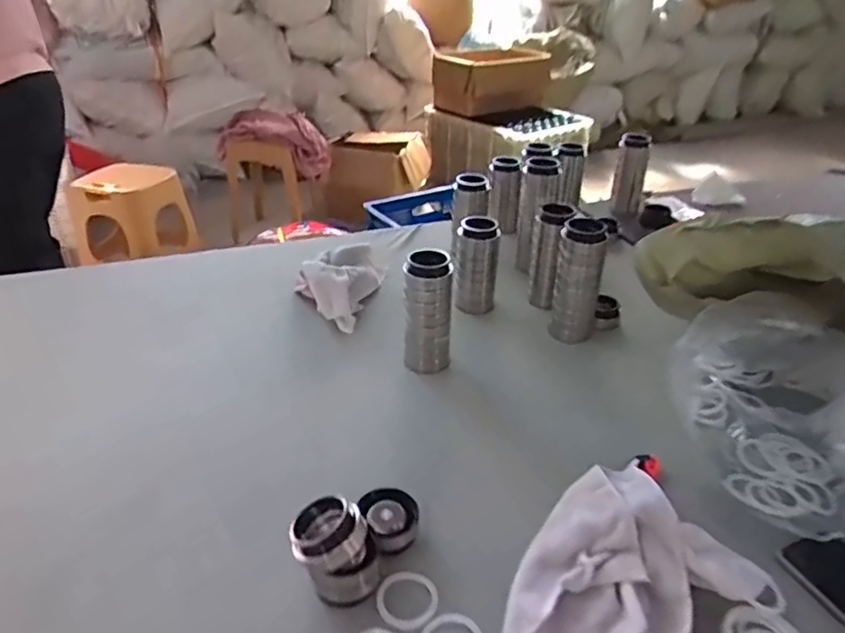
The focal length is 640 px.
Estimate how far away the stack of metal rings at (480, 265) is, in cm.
108.5
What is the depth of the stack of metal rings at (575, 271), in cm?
100.1
